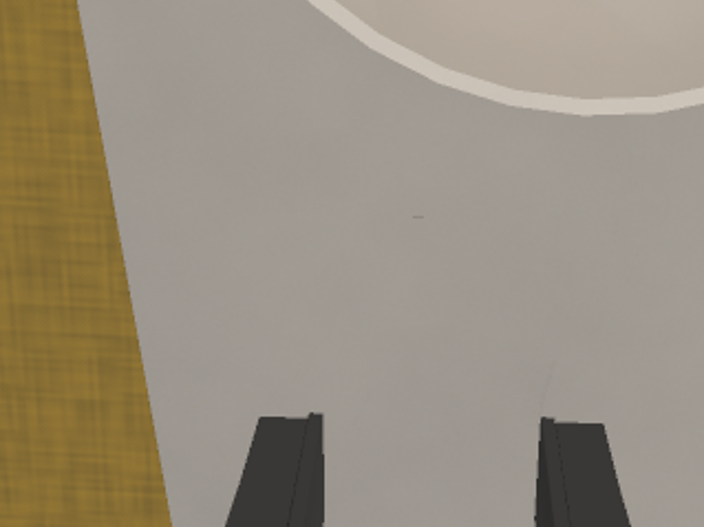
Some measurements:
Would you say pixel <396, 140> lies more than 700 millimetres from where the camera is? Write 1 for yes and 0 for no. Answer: 0
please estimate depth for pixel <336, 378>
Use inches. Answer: 12.5 inches
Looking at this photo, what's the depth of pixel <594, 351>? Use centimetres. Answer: 31.0 centimetres
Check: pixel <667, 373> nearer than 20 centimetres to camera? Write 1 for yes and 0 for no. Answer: 0
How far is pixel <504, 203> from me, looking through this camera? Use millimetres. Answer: 297 millimetres
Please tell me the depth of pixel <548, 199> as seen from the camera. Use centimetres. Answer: 29.6 centimetres
